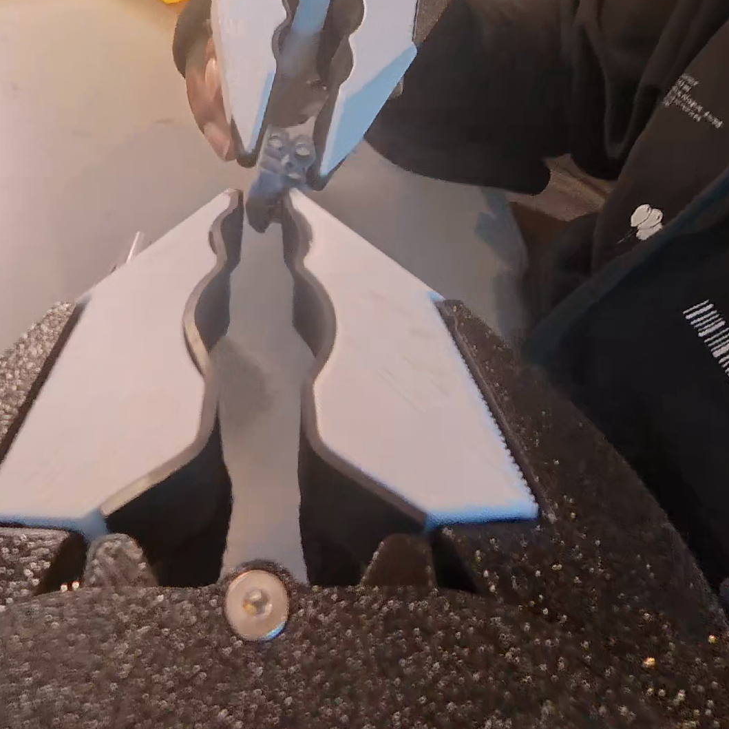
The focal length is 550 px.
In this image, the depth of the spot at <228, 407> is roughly 21.2 centimetres.
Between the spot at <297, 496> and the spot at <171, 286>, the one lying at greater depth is the spot at <297, 496>.
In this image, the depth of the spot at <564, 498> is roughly 7.5 centimetres.
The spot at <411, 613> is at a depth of 5.9 centimetres.
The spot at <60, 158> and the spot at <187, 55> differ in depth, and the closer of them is the spot at <187, 55>.
